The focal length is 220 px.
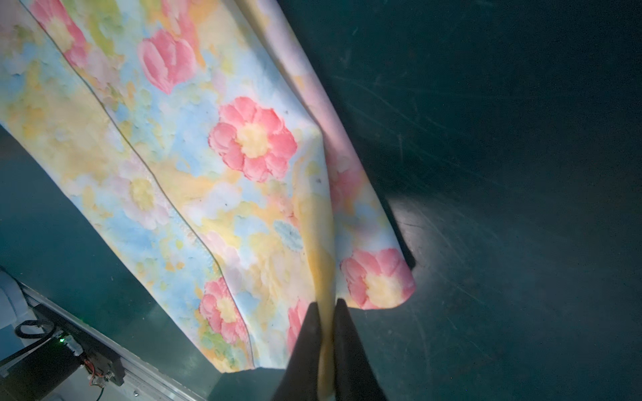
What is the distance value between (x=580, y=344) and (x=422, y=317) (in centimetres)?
7.1

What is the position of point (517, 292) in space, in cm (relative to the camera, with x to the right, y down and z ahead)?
(9.9, 4.7, 11.3)

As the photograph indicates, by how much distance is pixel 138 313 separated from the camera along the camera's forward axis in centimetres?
27.4

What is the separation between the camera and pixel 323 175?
0.111m

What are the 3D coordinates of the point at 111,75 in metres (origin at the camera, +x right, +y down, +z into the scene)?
(-0.129, -0.068, 0.139)

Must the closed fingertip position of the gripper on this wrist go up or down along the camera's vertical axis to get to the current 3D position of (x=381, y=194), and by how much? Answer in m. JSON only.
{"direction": "up", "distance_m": 0.051}

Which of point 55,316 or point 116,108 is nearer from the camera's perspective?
point 116,108

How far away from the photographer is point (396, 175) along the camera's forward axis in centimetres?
11.4

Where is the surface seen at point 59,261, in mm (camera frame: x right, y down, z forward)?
(-355, 87, 306)

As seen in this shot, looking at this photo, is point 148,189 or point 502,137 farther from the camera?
point 148,189

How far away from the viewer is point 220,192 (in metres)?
0.144

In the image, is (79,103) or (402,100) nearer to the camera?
(402,100)

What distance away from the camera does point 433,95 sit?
9.7 centimetres

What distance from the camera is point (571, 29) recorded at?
0.077m

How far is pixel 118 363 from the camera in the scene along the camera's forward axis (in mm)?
352

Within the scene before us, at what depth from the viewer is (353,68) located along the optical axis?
104 millimetres

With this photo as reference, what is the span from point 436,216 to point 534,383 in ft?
0.357

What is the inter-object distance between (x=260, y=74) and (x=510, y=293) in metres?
0.162

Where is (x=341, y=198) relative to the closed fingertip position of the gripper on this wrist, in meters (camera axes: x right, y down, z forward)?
(0.006, -0.049, 0.027)

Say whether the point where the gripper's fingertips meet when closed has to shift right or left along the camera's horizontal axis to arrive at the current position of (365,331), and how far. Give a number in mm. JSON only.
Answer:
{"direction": "right", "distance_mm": 27}

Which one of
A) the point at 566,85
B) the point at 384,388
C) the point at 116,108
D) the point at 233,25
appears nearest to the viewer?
the point at 566,85

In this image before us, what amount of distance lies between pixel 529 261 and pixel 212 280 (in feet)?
0.662

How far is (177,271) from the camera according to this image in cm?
18.7

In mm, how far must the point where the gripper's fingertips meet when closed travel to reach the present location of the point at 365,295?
46

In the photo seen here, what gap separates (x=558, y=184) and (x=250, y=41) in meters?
0.147

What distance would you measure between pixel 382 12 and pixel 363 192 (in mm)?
74

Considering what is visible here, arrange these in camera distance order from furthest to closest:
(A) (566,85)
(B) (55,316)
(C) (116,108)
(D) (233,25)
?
(B) (55,316), (C) (116,108), (D) (233,25), (A) (566,85)
